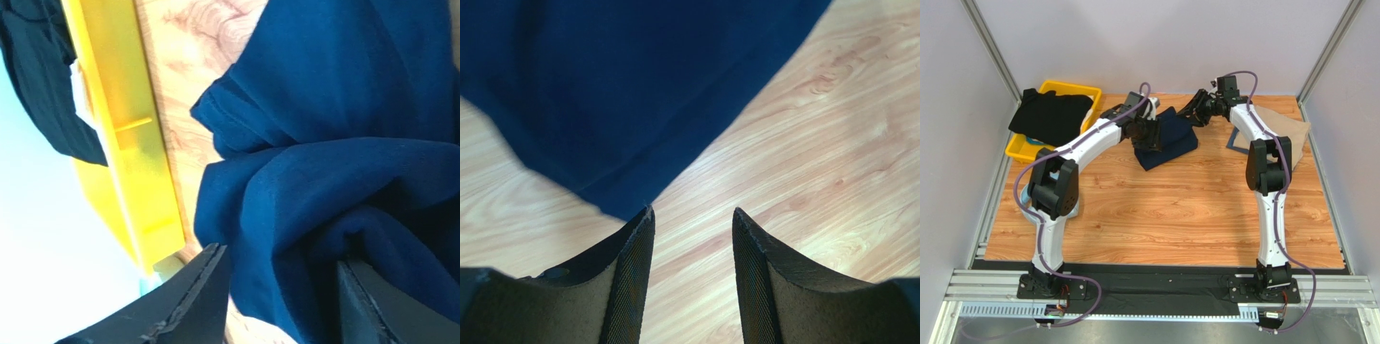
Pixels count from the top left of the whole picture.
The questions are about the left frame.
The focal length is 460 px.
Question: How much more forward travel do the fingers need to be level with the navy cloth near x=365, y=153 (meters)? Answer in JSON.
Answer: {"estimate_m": 0.016}

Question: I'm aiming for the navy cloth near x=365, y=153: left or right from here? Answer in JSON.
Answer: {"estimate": "right"}

